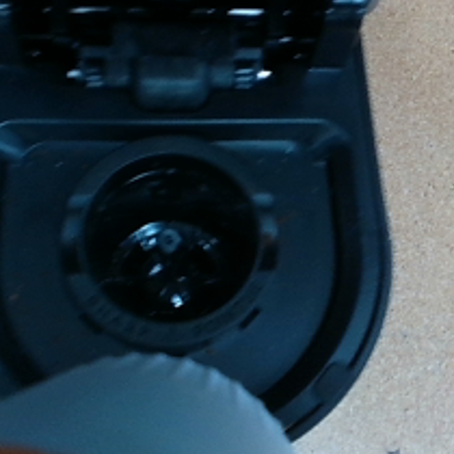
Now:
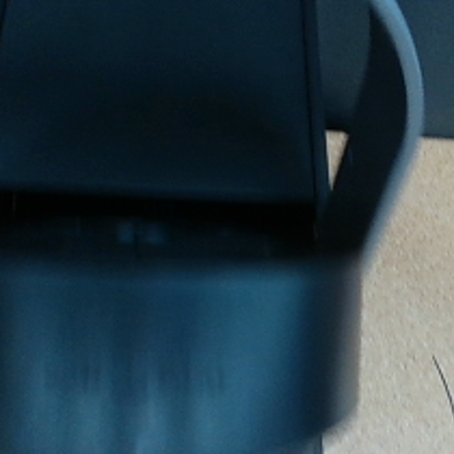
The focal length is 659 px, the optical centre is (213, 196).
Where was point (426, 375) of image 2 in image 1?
[448, 201]
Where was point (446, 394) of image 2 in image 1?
out of view
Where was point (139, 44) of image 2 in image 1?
out of view
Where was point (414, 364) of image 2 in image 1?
[434, 192]
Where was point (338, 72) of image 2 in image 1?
out of view
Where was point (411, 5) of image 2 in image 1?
out of view
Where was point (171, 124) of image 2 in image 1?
out of view
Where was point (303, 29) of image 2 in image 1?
out of view
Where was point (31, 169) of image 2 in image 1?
out of view
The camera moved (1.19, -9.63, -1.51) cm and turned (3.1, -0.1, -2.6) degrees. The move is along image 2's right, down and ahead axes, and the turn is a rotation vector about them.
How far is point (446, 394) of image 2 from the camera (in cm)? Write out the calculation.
Match in image 1: out of view, so can't triangulate
Depth by eye ≈ 49.9 cm
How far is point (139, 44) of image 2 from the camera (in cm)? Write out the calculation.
Match in image 1: out of view, so can't triangulate
Depth by eye ≈ 23.8 cm
